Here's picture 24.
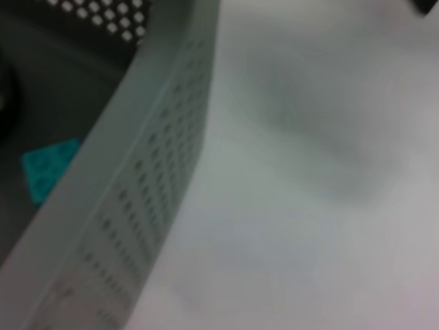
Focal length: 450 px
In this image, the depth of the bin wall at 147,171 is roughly 0.149 m.
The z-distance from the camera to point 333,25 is 0.320 m.
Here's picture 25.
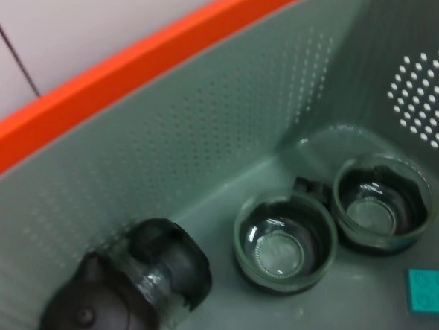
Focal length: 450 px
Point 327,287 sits 0.354 m from the camera.
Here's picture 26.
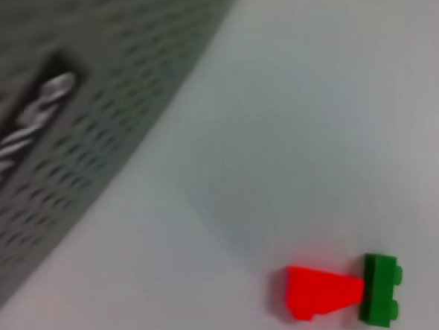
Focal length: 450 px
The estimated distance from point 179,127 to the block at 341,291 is 0.109 m.
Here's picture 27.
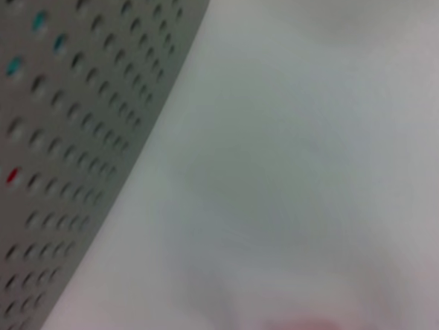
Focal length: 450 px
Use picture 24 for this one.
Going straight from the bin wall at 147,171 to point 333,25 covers 0.223 m.
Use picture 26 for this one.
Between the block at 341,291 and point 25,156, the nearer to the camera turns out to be point 25,156.
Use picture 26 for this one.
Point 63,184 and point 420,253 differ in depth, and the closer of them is point 63,184.
